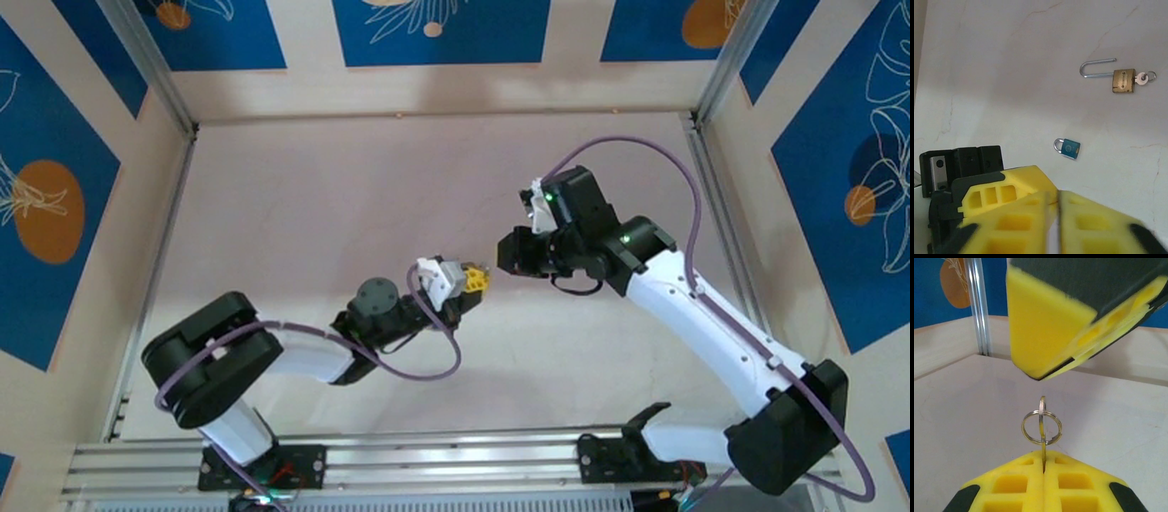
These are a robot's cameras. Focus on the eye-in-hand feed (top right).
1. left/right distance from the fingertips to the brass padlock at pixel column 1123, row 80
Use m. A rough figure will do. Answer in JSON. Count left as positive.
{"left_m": -0.09}
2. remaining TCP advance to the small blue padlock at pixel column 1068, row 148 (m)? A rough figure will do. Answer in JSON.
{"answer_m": 0.19}
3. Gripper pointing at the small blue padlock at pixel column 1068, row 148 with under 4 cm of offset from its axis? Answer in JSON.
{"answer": false}
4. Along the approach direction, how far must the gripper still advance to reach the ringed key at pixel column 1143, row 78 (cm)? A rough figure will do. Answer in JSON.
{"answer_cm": 19}
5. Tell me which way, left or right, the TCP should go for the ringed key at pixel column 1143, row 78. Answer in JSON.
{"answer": "right"}
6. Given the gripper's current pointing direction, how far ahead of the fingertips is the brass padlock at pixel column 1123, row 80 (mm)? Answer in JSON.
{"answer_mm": 195}
